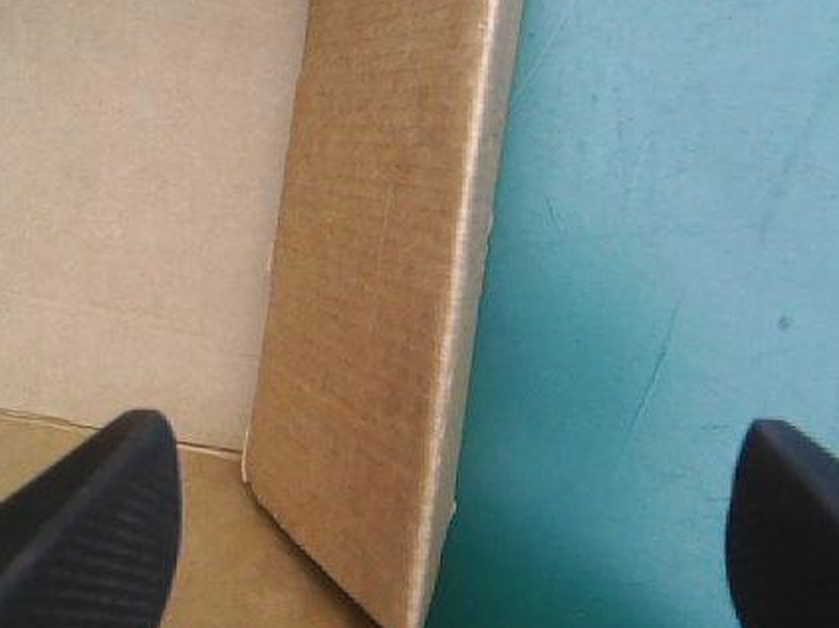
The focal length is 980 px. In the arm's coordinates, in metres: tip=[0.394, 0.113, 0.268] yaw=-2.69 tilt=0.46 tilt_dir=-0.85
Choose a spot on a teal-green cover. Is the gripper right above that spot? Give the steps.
Teal-green cover: at (792, 183)
Spot straight below the gripper: (522, 380)
Gap right in the picture: about 0.079 m
Gap up in the picture: about 0.060 m
Picture right, in the arm's axes = (cos(yaw), sin(yaw)) = (cos(-2.69), sin(-2.69)) = (-0.900, -0.436)
Picture up, in the arm's axes = (-sin(yaw), cos(yaw)) = (0.436, -0.900)
Move = gap right * picture right + gap up * picture up = 0.079 * (-0.900, -0.436) + 0.060 * (0.436, -0.900) = (-0.045, -0.088) m
Goal = tip + move = (0.394, 0.113) + (-0.045, -0.088) = (0.349, 0.025) m
Length of the move = sqrt((-0.045)^2 + (-0.088)^2) = 0.099 m
Lined up (within 0.02 m)? 0.099 >= 0.02, so no
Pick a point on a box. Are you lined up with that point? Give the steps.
Box: at (161, 64)
Spot straight below the gripper: (522, 380)
Gap right in the picture: about -0.116 m
Gap up in the picture: about 0.097 m
Picture right, in the arm's axes = (cos(yaw), sin(yaw)) = (cos(-2.69), sin(-2.69)) = (-0.900, -0.436)
Picture up, in the arm's axes = (-sin(yaw), cos(yaw)) = (0.436, -0.900)
Move = gap right * picture right + gap up * picture up = -0.116 * (-0.900, -0.436) + 0.097 * (0.436, -0.900) = (0.147, -0.037) m
Goal = tip + move = (0.394, 0.113) + (0.147, -0.037) = (0.541, 0.076) m
Length of the move = sqrt(0.147^2 + (-0.037)^2) = 0.152 m
Lined up (within 0.02 m)? 0.152 >= 0.02, so no
